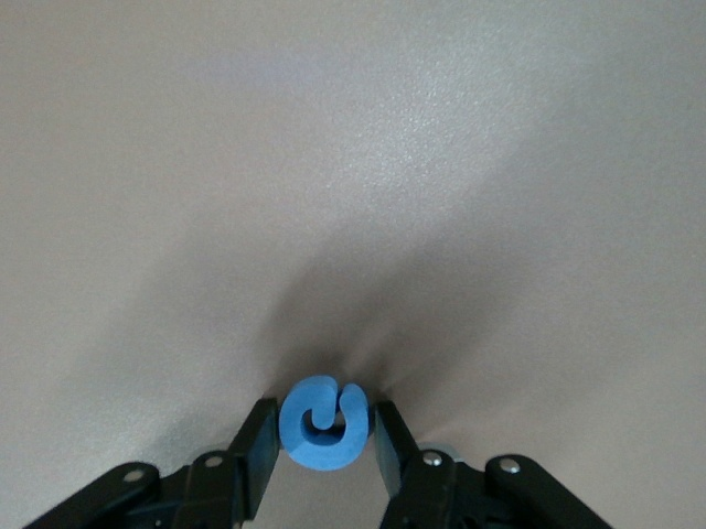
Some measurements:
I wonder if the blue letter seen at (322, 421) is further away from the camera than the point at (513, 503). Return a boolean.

True

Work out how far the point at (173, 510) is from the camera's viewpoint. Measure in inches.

About 4.1 inches

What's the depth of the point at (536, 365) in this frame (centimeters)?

About 15.0 centimeters

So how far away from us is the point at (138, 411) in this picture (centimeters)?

About 15.7 centimeters

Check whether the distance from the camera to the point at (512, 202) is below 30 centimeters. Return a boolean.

True

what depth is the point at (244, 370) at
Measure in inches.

About 6.1 inches

